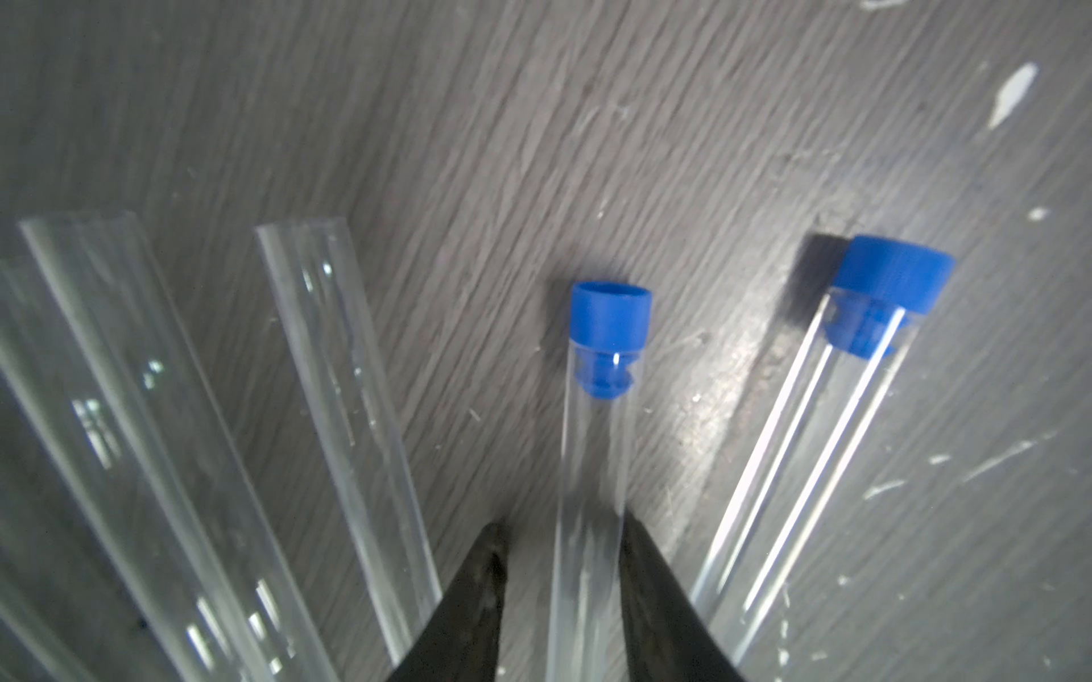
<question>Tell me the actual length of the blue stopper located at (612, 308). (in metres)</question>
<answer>Maybe 0.023 m.</answer>
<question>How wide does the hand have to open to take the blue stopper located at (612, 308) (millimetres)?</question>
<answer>The blue stopper located at (612, 308): about 15 mm.</answer>
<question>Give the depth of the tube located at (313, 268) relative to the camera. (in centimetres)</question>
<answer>It's 8.2 cm away.</answer>
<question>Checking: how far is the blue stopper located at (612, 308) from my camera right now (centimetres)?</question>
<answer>I'd estimate 7.2 cm.</answer>
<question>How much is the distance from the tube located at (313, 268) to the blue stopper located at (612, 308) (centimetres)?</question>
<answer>approx 6.4 cm</answer>
